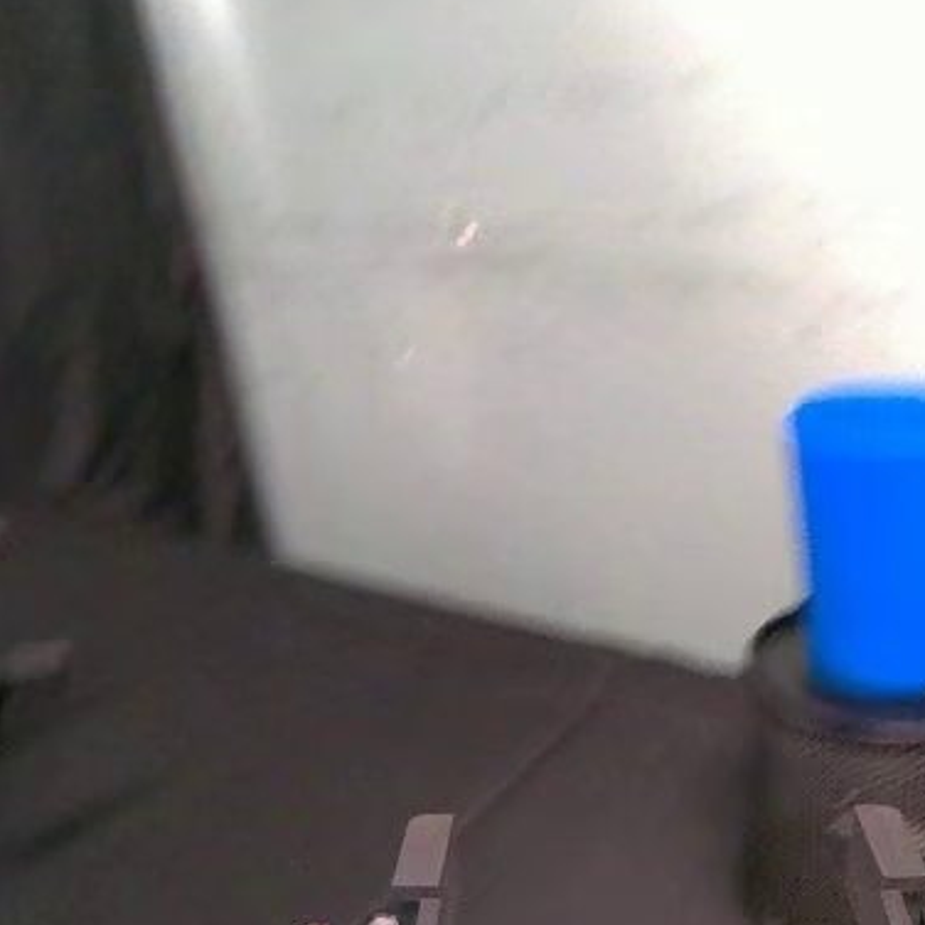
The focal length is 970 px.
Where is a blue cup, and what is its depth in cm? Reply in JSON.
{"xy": [894, 461], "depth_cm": 25.7}
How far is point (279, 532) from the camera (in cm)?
110.9
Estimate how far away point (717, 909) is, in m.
0.341
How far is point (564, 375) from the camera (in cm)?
83.6
